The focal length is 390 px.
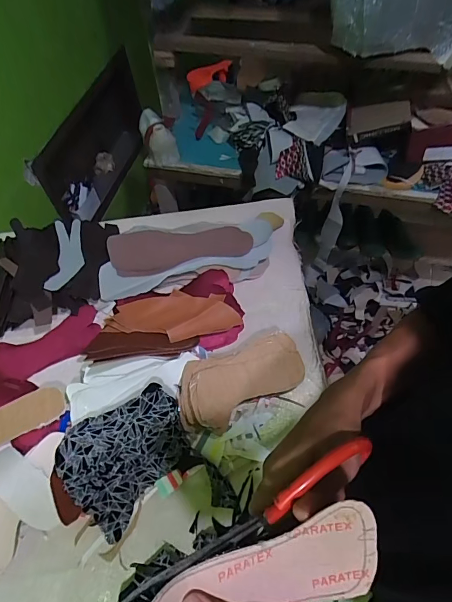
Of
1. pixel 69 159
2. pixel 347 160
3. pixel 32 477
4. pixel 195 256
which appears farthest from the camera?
pixel 69 159

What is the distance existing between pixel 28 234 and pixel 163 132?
1.494 ft

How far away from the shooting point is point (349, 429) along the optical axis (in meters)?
0.32

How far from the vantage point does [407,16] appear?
71.3cm

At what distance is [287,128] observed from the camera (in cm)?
92.7

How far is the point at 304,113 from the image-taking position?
101.5cm

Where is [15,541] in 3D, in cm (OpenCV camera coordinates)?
(-27.2, 31.2, 51.0)

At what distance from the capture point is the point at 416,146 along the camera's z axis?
89.4 centimetres

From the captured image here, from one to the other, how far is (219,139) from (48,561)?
962 millimetres

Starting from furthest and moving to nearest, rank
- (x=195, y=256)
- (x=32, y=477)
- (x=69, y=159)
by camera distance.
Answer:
(x=69, y=159) > (x=195, y=256) > (x=32, y=477)

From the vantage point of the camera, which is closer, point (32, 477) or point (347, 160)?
point (32, 477)

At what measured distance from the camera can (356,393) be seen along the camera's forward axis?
34.0 cm

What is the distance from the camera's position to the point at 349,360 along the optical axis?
1.34 m

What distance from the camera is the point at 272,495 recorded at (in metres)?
0.31

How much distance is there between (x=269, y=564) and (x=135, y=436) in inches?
12.14

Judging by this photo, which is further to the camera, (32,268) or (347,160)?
(347,160)

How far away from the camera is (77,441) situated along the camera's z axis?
0.54 metres

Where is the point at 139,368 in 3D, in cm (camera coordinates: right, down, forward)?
(-13.1, 10.2, 59.5)

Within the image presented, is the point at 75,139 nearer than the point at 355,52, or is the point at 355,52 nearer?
the point at 355,52

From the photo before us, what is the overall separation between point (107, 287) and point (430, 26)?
2.633 feet

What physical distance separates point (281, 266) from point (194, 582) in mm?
537

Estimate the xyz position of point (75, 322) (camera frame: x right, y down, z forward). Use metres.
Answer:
(-0.255, 0.036, 0.670)

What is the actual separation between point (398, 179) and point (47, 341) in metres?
0.84
